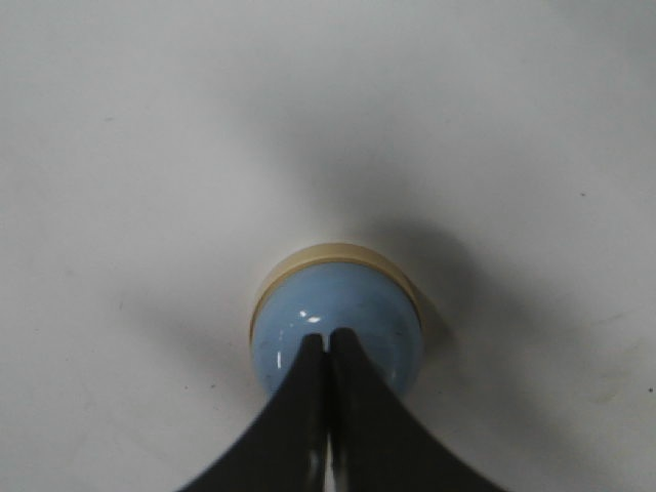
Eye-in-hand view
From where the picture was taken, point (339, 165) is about 178 millimeters away.
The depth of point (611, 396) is 199 millimeters.
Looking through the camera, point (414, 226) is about 183 millimeters away.
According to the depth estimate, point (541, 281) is 188 millimeters from the camera.
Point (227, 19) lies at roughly 167 millimeters from the camera.
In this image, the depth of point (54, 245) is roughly 182 millimeters.
